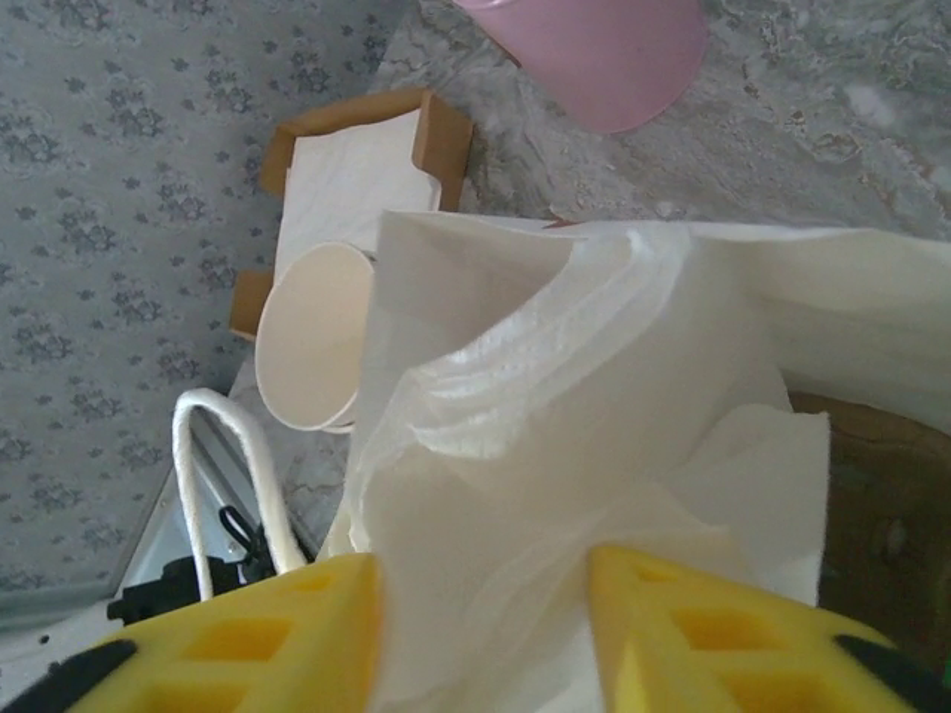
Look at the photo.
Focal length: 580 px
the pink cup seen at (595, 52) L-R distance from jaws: 6.6 centimetres to the right.
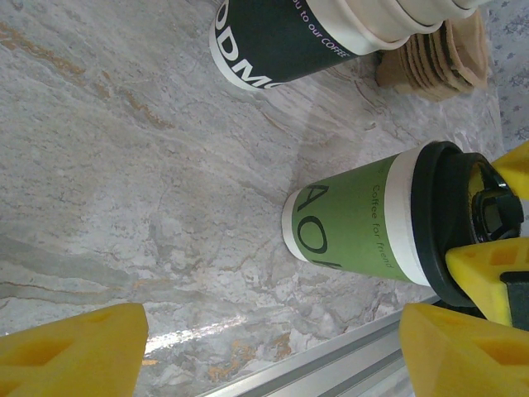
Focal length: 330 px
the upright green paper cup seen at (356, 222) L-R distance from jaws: 4.8 centimetres to the right.
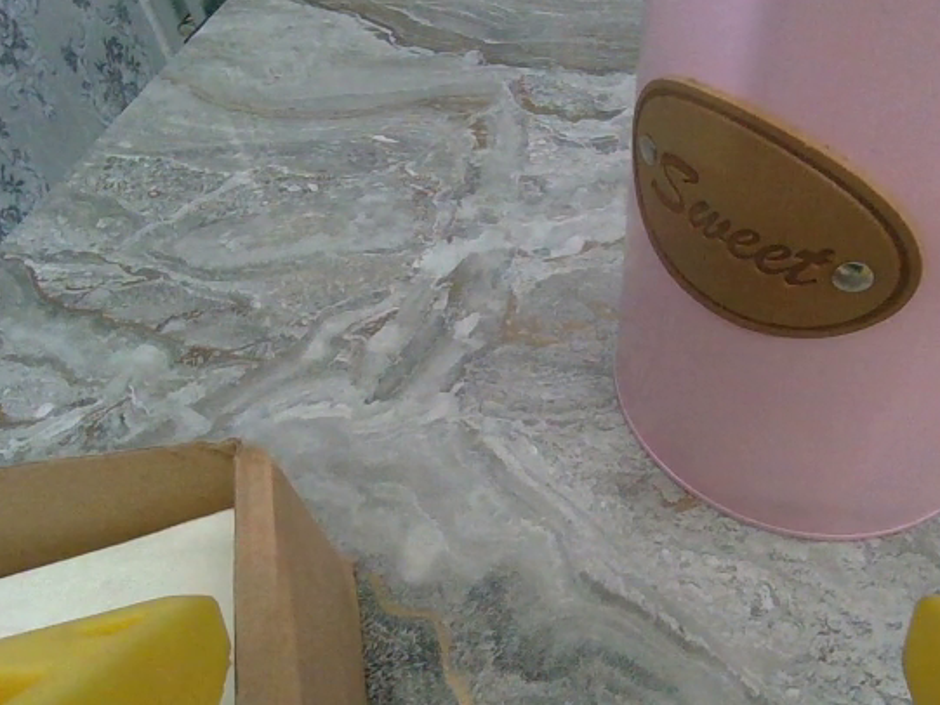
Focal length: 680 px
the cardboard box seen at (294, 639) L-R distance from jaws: 4.2 centimetres to the left.
